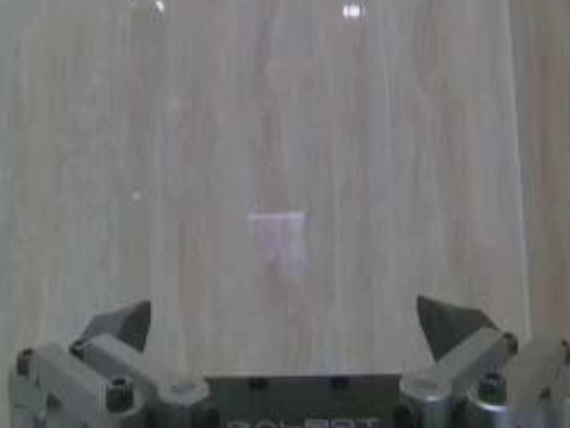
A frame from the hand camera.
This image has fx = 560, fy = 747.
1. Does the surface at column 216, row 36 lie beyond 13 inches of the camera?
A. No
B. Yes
B
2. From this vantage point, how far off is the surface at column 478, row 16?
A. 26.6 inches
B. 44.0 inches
A
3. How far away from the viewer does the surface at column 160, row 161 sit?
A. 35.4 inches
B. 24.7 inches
B
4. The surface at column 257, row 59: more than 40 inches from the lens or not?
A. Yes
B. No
B
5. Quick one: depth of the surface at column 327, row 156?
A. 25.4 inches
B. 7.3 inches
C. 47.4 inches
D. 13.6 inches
A
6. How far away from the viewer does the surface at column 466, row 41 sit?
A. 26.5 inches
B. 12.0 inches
A
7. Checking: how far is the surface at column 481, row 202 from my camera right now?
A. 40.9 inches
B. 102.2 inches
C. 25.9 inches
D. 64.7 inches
C
